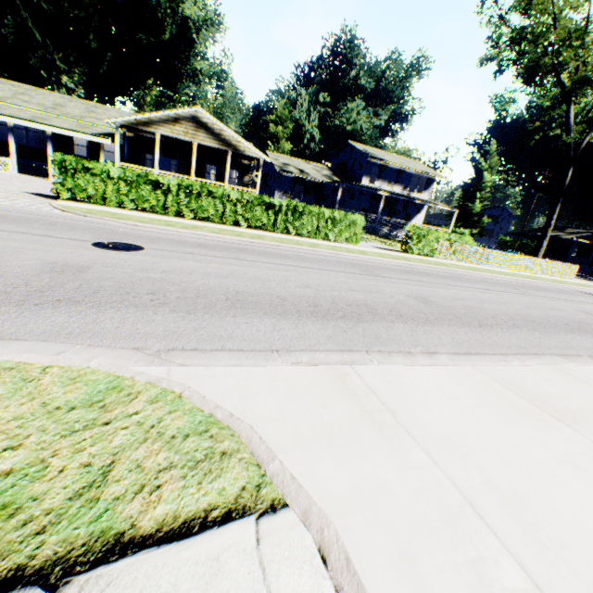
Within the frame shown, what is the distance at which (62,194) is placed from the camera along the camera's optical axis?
482 inches

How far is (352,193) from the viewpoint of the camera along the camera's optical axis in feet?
114

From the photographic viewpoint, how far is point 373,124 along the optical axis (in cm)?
4494

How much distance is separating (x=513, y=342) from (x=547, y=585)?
208 inches

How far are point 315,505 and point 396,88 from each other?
6130 centimetres

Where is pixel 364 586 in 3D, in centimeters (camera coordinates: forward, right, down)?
(152, 35, 149)

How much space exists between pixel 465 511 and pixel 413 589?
75 cm

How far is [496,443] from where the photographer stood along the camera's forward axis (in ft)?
9.34

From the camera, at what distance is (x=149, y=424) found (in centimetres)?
222

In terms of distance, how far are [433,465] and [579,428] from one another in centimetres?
227

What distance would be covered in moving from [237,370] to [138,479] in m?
1.50

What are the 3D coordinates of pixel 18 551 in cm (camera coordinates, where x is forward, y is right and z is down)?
(139, -130, 119)

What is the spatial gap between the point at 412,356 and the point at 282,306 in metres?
2.37

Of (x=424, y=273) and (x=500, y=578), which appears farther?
(x=424, y=273)

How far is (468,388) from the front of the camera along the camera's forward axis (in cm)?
382

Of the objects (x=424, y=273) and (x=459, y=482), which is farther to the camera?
(x=424, y=273)

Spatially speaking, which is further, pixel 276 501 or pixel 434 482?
pixel 434 482

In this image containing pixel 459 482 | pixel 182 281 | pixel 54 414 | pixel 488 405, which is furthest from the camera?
pixel 182 281

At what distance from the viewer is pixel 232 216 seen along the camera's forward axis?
50.5 feet

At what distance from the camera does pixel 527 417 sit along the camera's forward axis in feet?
11.1

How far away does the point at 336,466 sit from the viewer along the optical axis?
2244 mm

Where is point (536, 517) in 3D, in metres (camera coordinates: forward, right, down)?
(2.16, 1.75, 1.61)

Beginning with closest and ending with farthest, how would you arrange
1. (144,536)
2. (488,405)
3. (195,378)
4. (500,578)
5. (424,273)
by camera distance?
(144,536), (500,578), (195,378), (488,405), (424,273)
